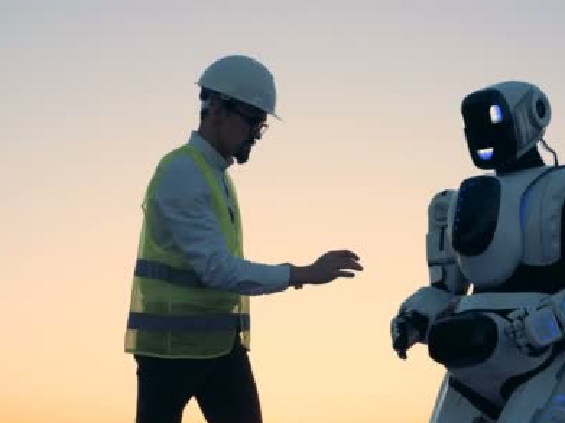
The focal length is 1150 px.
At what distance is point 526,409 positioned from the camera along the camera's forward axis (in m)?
6.82

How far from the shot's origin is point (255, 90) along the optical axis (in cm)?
724

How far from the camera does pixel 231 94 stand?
7.18m

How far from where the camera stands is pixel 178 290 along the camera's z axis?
6.80 meters

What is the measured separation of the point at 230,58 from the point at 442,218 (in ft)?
5.83

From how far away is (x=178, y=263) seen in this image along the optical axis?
682 centimetres

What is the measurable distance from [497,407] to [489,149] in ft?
5.47

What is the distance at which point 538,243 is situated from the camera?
275 inches

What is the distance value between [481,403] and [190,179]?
2.31m

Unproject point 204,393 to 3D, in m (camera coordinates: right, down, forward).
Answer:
(-0.47, 1.11, 7.02)

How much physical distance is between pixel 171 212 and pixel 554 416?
2.58m

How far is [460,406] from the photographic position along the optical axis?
7260 millimetres

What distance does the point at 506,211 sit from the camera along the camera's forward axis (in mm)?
7115

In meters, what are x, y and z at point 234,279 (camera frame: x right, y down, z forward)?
(-0.27, 0.39, 6.64)

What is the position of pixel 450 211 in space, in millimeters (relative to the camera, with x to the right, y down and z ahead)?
(1096, 0, 7495)

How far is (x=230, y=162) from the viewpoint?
24.1 feet

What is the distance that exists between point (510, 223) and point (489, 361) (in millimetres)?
868

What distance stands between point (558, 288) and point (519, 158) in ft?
3.04
